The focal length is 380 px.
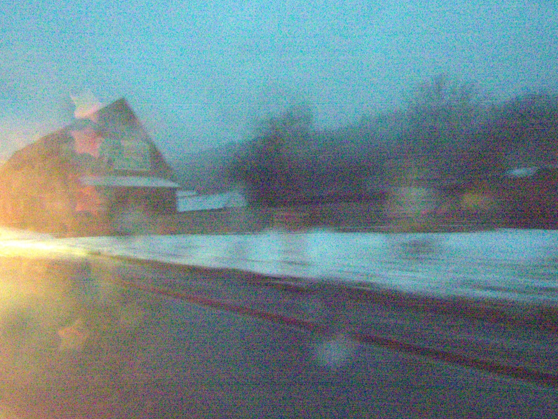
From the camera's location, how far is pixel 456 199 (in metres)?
44.7

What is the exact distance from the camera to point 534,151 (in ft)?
101

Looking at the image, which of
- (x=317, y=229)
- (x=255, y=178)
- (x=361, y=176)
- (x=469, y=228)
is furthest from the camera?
(x=255, y=178)

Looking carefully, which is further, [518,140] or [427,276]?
[518,140]

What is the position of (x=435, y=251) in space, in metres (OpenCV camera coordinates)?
(3.65, 0.96, 9.07)

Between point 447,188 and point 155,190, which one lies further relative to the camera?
point 447,188

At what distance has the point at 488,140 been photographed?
30320mm

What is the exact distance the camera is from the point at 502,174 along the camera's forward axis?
101 ft

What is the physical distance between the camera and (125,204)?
33231 millimetres

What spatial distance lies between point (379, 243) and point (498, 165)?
24.3 metres

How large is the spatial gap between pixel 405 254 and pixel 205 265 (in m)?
4.61

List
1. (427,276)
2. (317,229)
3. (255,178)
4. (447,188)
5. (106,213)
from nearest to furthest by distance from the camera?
(427,276) < (317,229) < (255,178) < (106,213) < (447,188)

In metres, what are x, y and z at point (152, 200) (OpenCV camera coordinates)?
(-11.47, -0.82, 34.17)

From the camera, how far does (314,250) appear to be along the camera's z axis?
10207 millimetres

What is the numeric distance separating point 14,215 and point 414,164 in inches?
1762

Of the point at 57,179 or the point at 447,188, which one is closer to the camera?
the point at 57,179

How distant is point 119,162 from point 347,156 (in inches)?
859

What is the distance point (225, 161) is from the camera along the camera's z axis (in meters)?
32.3

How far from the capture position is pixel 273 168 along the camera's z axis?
29.2 m

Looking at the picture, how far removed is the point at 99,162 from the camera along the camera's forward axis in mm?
31859

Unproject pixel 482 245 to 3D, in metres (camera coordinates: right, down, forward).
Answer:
(5.25, 0.90, 10.11)

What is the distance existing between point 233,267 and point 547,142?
33.8 meters

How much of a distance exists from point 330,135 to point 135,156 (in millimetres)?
17678
